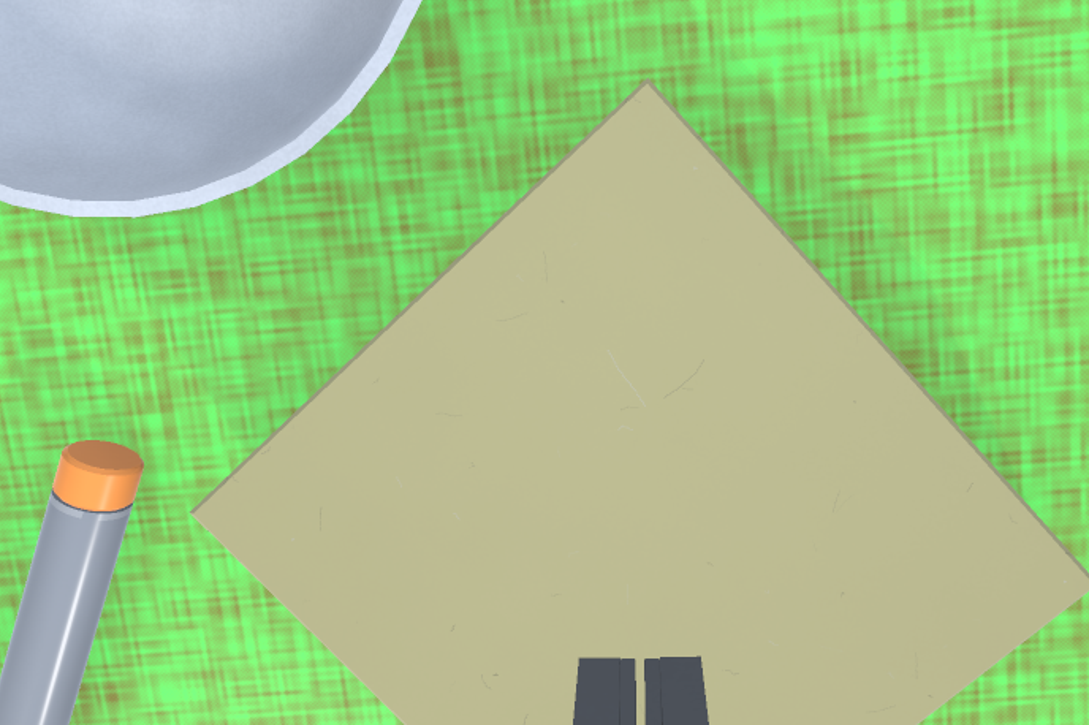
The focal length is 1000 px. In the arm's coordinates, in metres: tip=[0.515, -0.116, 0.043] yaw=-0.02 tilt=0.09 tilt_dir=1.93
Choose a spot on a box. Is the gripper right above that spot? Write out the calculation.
Box: pixel (641, 472)
Going straight down, the gripper lands at: (651, 486)
Error right in the image ≈ -0.002 m
Error up in the image ≈ 0.003 m
Image right, in the arm's axes = (cos(yaw), sin(yaw)) = (cos(-0.02), sin(-0.02)) = (1.000, -0.020)
Image up, in the arm's axes = (-sin(yaw), cos(yaw)) = (0.020, 1.000)
Move = error right · image right + error up · image up = -0.002 · (1.000, -0.020) + 0.003 · (0.020, 1.000) = (-0.002, 0.003) m
New position = tip + move = (0.515, -0.116) + (-0.002, 0.003) = (0.513, -0.113) m
Length of the move = √((-0.002)² + 0.003²) = 0.004 m
Lined up (within 0.02 m)? 0.004 < 0.02, so yes
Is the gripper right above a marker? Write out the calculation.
Marker: pixel (67, 583)
Going straight down, the gripper lands at: (651, 486)
Error right in the image ≈ -0.132 m
Error up in the image ≈ -0.029 m
Image right, in the arm's axes = (cos(yaw), sin(yaw)) = (cos(-0.02), sin(-0.02)) = (1.000, -0.020)
Image up, in the arm's axes = (-sin(yaw), cos(yaw)) = (0.020, 1.000)
Move = error right · image right + error up · image up = -0.132 · (1.000, -0.020) + (-0.029) · (0.020, 1.000) = (-0.133, -0.026) m
New position = tip + move = (0.515, -0.116) + (-0.133, -0.026) = (0.382, -0.142) m
Length of the move = √((-0.133)² + (-0.026)²) = 0.136 m
Lined up (within 0.02 m)? 0.136 ≥ 0.02, so no
